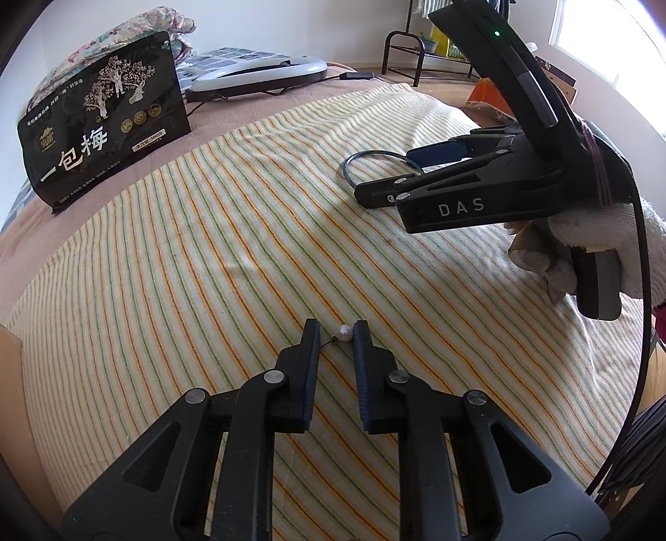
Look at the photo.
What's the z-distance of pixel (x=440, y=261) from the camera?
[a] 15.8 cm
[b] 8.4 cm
[a]
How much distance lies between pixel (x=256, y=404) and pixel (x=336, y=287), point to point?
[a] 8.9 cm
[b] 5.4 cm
[a]
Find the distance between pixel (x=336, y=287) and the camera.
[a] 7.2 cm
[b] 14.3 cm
[b]
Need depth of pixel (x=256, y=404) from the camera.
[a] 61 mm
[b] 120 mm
[a]
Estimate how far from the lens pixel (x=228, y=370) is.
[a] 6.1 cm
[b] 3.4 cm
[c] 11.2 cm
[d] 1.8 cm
[c]
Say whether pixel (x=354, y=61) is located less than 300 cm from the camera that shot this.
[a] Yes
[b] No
[a]
